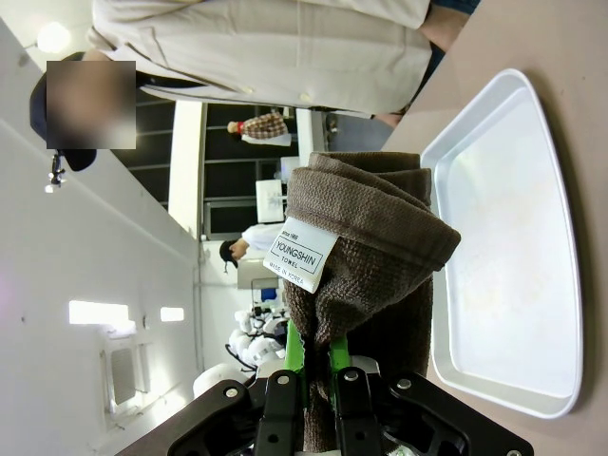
What's the distance to the towel at (366,238) from the camera position, in centimeters?
Answer:
11
What depth would a depth sensor at the camera report for the surface at (175,196), in centimeters?
Answer:
512
depth from camera for the surface at (22,173)
[centimeters]
Answer:
159
The surface at (15,184) or the surface at (105,337), which one's closer?
Answer:
surface at (15,184)
Relative to the surface at (58,197), how far back does the surface at (237,185) sit, in centimeters?
Answer:
330
Can you measure the towel at (366,238) to the surface at (22,173), in centimeters?
Answer:
232
Between the surface at (237,185) and the surface at (472,204), how far is it, in centimeters?
Answer:
510
